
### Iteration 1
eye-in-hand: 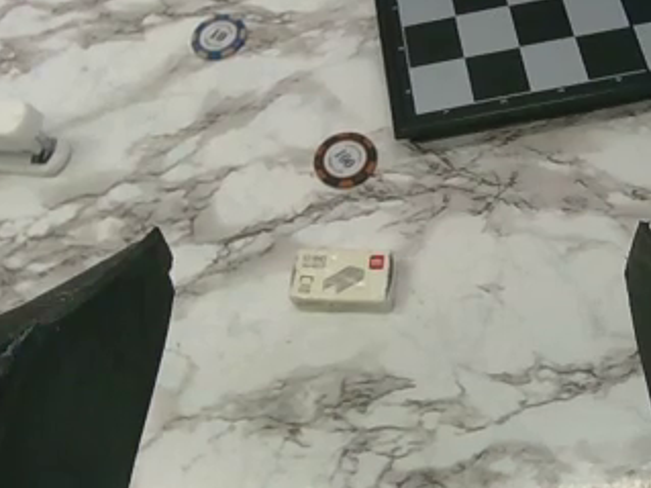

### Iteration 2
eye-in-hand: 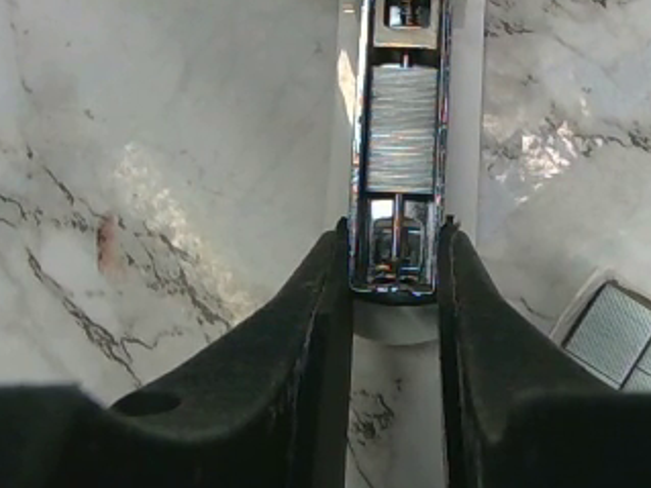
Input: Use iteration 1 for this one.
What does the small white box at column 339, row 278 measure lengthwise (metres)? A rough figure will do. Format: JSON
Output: {"result_m": 0.06}
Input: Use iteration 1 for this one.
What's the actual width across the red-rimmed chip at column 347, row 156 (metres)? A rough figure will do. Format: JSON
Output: {"result_m": 0.04}
